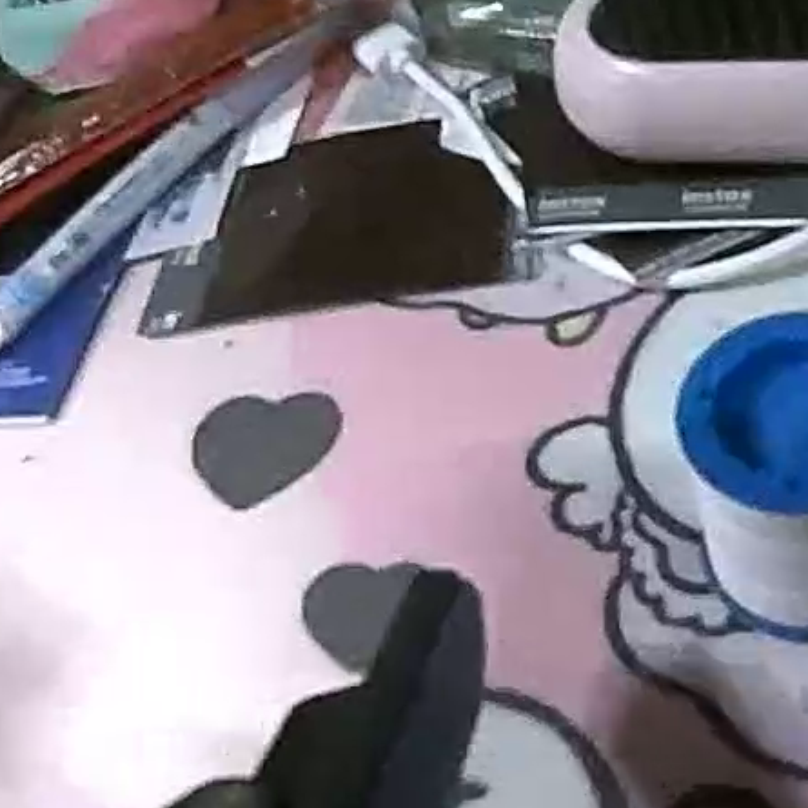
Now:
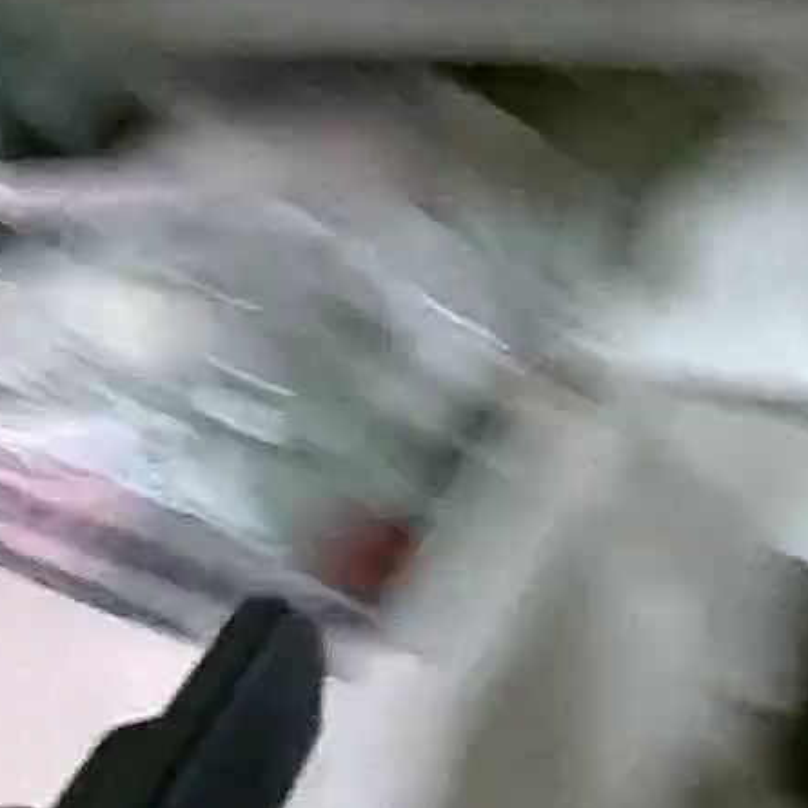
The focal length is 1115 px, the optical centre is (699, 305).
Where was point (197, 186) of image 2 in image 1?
out of view
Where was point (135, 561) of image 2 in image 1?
out of view
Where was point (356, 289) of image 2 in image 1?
out of view
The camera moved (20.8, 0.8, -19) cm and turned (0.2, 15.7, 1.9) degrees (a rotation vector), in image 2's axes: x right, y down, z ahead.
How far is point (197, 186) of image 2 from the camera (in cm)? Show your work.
Match in image 1: out of view, so can't triangulate
Estimated depth ≈ 38.0 cm
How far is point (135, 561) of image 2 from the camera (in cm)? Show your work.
Match in image 1: out of view, so can't triangulate
Estimated depth ≈ 30.0 cm
